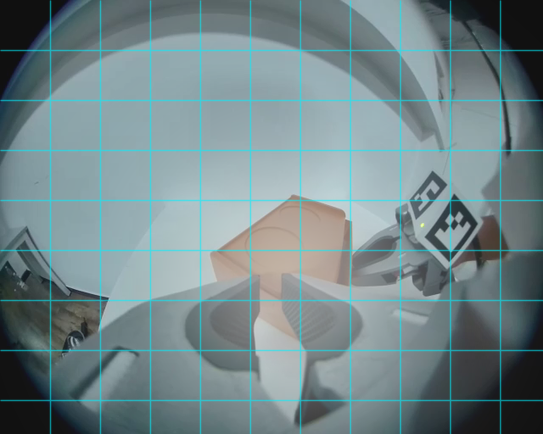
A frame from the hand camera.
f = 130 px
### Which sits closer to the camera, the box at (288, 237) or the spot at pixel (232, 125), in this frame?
box at (288, 237)

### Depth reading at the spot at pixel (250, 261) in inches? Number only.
5.8

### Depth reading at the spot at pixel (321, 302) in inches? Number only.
2.5

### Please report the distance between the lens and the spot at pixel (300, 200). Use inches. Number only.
11.6

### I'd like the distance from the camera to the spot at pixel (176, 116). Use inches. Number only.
10.3

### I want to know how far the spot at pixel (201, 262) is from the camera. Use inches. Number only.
9.5

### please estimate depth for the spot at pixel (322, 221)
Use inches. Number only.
9.2

